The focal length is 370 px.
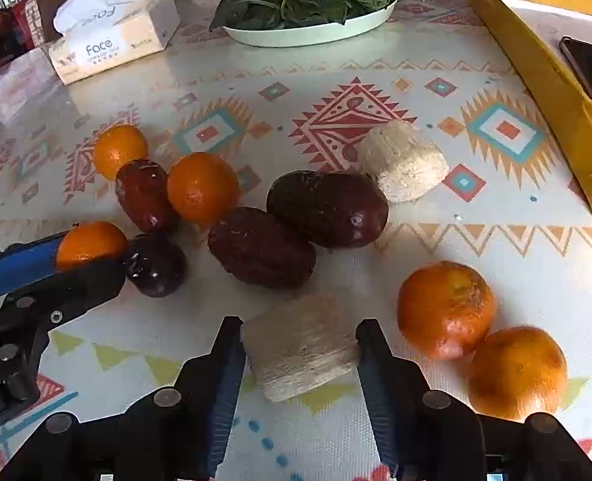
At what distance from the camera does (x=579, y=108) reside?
13.5cm

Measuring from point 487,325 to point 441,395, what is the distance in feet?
0.130

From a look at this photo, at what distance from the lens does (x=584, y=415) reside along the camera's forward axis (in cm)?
9.3

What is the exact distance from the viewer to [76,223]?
0.198 meters

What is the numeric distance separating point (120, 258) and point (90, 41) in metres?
0.313

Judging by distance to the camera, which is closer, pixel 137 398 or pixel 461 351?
pixel 461 351

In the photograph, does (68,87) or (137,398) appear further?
(68,87)

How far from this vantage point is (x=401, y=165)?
0.470ft

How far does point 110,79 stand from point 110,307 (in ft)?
0.943

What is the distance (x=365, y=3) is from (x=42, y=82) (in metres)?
0.454

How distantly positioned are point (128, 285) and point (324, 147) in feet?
0.410

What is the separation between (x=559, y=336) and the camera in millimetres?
114

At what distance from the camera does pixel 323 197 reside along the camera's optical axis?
0.139 m

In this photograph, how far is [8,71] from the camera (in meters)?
0.571

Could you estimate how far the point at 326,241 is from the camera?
0.142 meters

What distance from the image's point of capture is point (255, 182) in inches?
7.50

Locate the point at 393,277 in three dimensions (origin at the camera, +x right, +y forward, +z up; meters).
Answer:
(0.039, 0.145, -0.015)

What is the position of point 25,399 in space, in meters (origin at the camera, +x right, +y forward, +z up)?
(-0.073, 0.074, -0.044)

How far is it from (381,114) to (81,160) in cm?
21.8

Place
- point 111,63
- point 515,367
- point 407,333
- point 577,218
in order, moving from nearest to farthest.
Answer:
point 515,367
point 407,333
point 577,218
point 111,63

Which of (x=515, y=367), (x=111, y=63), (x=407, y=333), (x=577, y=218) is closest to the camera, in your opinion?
(x=515, y=367)

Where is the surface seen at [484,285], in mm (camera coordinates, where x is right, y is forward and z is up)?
(61, 108, -15)

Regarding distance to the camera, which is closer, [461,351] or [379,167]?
[461,351]
